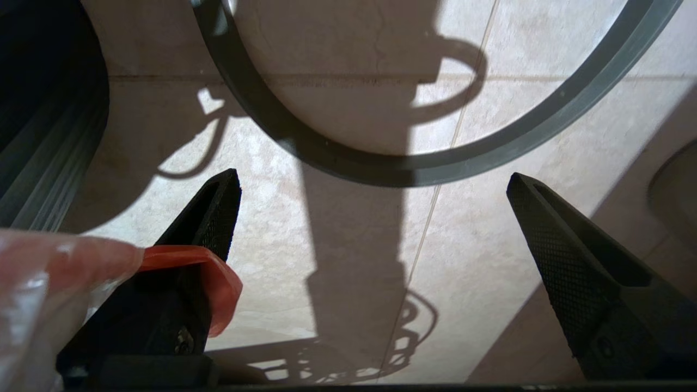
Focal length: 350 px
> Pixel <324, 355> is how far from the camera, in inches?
17.8 inches
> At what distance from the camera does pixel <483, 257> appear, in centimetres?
36.0 centimetres
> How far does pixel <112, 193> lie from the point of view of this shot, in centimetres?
23.8 centimetres
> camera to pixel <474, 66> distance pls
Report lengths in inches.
8.6 inches
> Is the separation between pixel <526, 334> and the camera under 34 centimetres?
No
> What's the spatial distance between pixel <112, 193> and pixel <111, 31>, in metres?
0.111 metres
